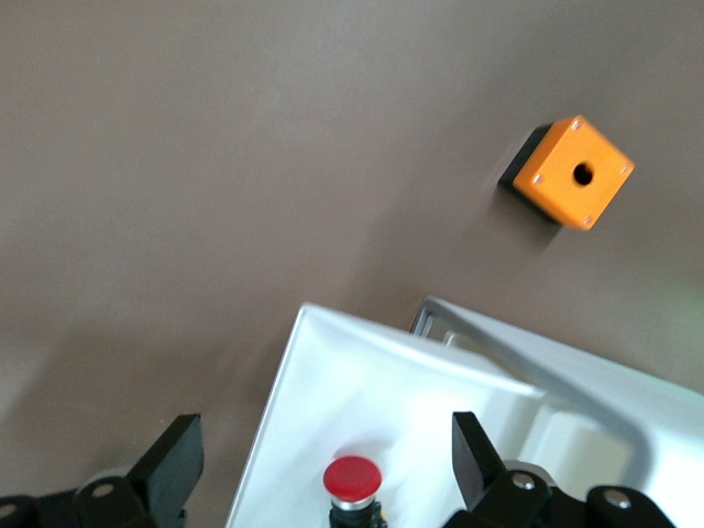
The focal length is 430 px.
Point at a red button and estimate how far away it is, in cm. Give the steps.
Position in the image: (353, 477)
Endpoints: (323, 479), (381, 479)
Size in pixels = 381 − 323 = 58 px
Actual size ≈ 3.6 cm
Distance from the camera = focal length × actual size ÷ size in pixels = 430 × 3.6 ÷ 58 = 26.7 cm
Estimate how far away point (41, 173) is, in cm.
37.4
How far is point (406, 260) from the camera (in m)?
0.438
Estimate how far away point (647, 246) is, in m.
0.479
